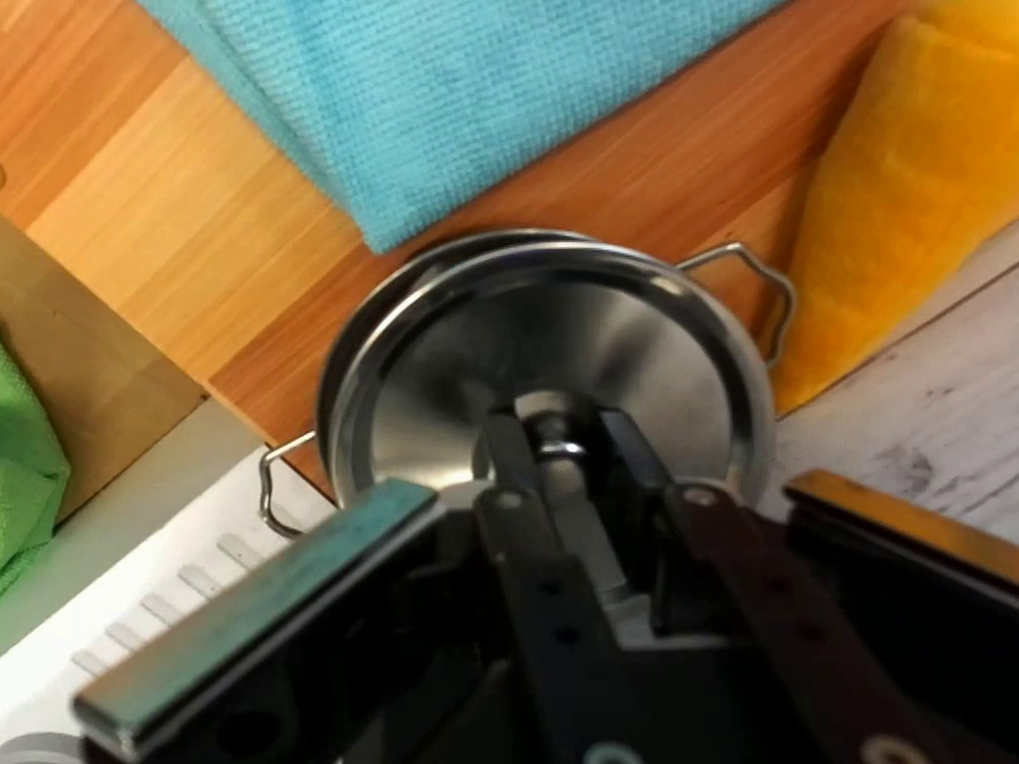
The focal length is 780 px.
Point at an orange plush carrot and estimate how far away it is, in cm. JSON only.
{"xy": [935, 159], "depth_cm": 17.2}
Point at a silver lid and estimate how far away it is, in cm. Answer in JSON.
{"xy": [448, 350], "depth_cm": 18.4}
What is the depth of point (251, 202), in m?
0.205
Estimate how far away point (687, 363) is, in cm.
18.3
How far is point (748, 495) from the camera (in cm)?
19.3
